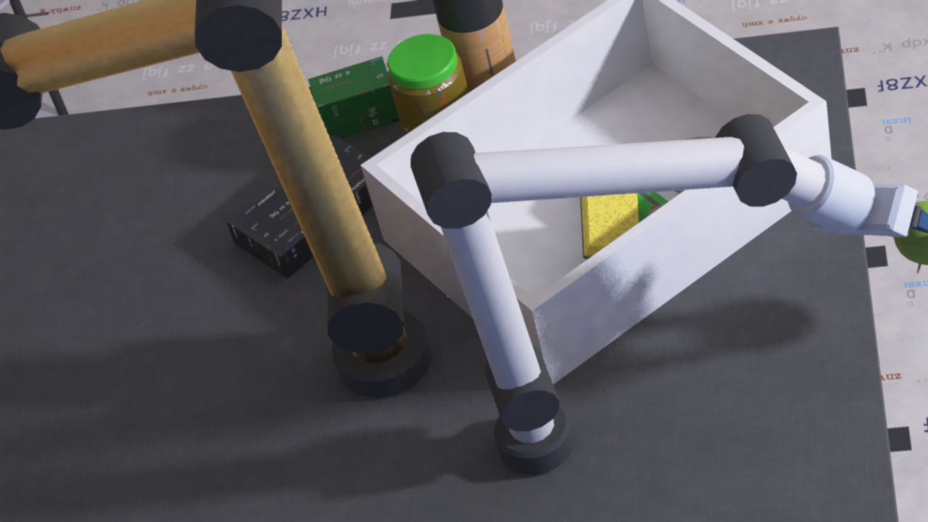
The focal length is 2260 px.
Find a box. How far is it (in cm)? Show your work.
Position in the image: (354, 98)
Edge pixels: (345, 68), (364, 131)
Apparent size = √((364 − 345)² + (131 − 68)²) = 66 px
Actual size ≈ 7.7 cm
Distance = focal length × actual size / apparent size = 2260 × 7.7 / 66 = 263.7 cm
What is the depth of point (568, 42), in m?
2.519
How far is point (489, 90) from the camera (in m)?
2.481
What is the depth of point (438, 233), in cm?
234.9
